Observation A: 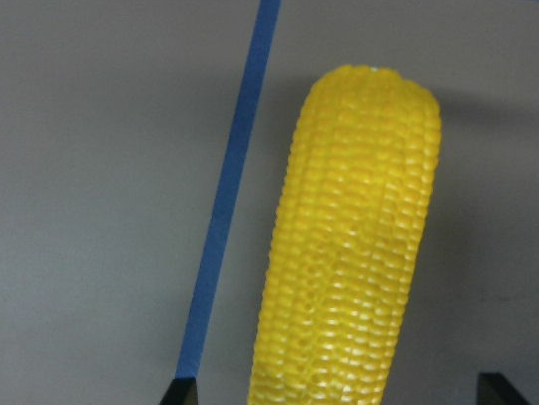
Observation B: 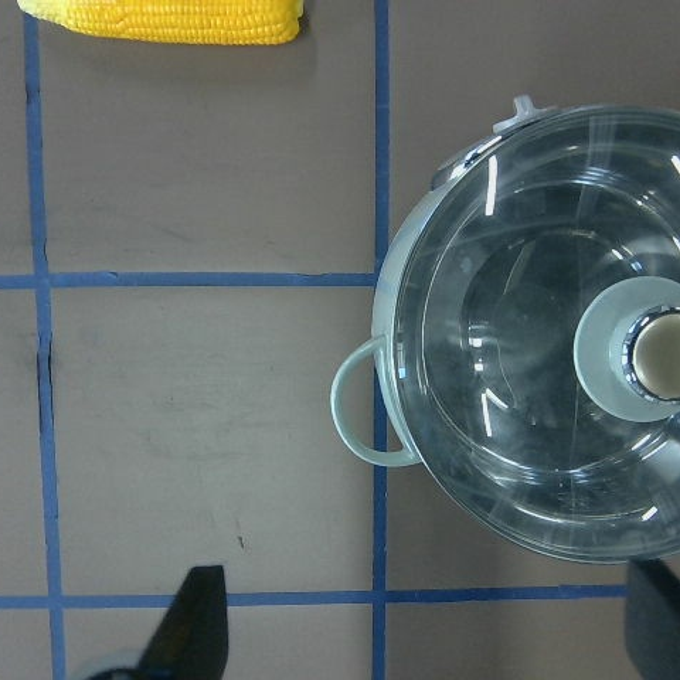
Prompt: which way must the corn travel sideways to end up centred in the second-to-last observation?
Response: left

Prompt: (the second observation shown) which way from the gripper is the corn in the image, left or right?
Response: left

